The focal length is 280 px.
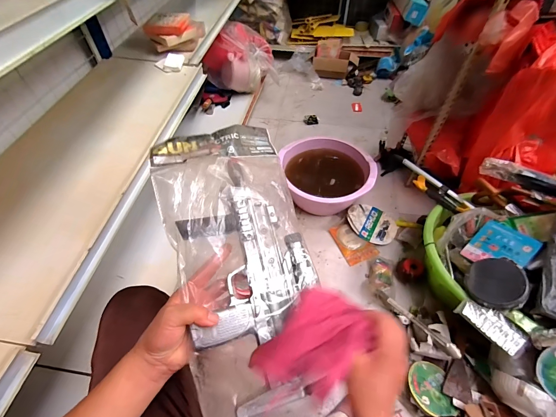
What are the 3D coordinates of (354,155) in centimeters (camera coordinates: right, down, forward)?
(32.5, -22.7, 119.1)

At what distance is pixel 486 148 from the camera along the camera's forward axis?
897 mm

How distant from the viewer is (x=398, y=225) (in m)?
1.135

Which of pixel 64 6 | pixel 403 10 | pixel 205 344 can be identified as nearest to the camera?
pixel 205 344

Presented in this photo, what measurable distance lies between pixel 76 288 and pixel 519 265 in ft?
3.380

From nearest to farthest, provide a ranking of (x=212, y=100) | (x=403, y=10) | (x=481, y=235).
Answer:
(x=481, y=235), (x=212, y=100), (x=403, y=10)

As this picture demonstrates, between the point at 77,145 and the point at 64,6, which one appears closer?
the point at 64,6

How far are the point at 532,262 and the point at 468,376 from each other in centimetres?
36.3

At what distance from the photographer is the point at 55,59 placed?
848 mm

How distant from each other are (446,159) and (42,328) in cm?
118.5

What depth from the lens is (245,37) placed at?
1.551 meters

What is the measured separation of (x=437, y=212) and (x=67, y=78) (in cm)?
130.0

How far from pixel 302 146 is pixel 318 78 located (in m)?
0.909

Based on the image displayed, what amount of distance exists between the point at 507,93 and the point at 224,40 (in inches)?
50.37

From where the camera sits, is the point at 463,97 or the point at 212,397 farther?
the point at 463,97

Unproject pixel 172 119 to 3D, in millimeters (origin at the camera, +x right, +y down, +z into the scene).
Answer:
(-314, -263, 833)

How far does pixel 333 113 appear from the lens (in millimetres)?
1662

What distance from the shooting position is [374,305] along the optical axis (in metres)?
0.937

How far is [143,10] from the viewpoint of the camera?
121.6 cm

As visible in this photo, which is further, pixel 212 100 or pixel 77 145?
pixel 212 100

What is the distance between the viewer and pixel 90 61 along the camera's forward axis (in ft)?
3.322

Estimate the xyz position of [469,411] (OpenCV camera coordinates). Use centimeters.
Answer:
(48.4, 51.3, 71.0)

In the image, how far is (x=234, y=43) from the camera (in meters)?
1.492
